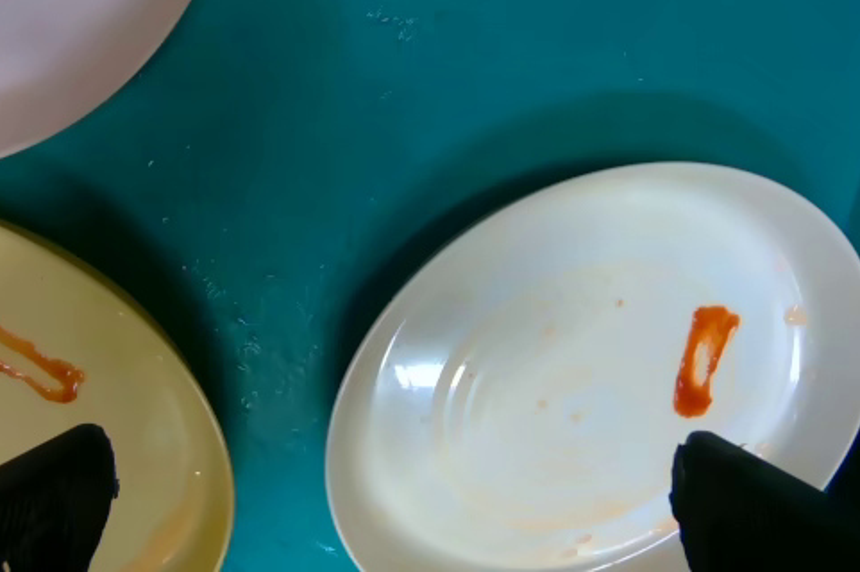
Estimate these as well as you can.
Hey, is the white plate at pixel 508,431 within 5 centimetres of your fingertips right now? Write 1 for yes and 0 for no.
0

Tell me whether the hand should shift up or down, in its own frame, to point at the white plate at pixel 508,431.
down

